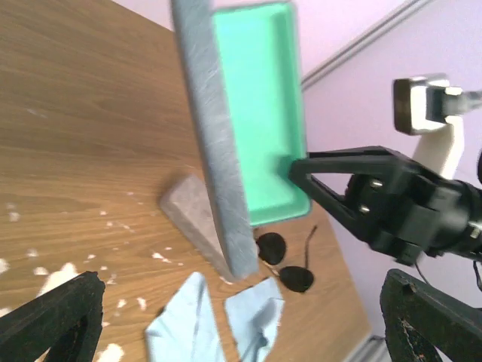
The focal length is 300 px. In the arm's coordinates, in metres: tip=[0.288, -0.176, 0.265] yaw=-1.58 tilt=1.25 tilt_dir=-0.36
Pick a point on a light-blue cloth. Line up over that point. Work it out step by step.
Light-blue cloth: pixel (183, 335)
Spot straight below the gripper: (16, 361)
Gap right in the image: about 0.159 m
Gap up in the image: about 0.038 m
Image right, in the arm's axes = (cos(yaw), sin(yaw)) = (cos(-1.58), sin(-1.58)) = (-0.009, -1.000)
Image up, in the arm's axes = (-sin(yaw), cos(yaw)) = (1.000, -0.009)
Move = gap right * image right + gap up * image up = 0.159 * (-0.009, -1.000) + 0.038 * (1.000, -0.009) = (0.037, -0.159) m
Target = tip + move = (0.288, -0.176) + (0.037, -0.159) = (0.325, -0.335) m
Length of the move = sqrt(0.037^2 + (-0.159)^2) = 0.163 m
Lined up before the move (within 0.02 m)? 0.163 >= 0.02, so no
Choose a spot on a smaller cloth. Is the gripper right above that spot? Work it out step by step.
Smaller cloth: pixel (253, 311)
Spot straight below the gripper: (16, 361)
Gap right in the image: about 0.279 m
Gap up in the image: about 0.086 m
Image right, in the arm's axes = (cos(yaw), sin(yaw)) = (cos(-1.58), sin(-1.58)) = (-0.009, -1.000)
Image up, in the arm's axes = (-sin(yaw), cos(yaw)) = (1.000, -0.009)
Move = gap right * image right + gap up * image up = 0.279 * (-0.009, -1.000) + 0.086 * (1.000, -0.009) = (0.083, -0.280) m
Target = tip + move = (0.288, -0.176) + (0.083, -0.280) = (0.371, -0.456) m
Length of the move = sqrt(0.083^2 + (-0.280)^2) = 0.292 m
Lined up (within 0.02 m)? 0.292 >= 0.02, so no
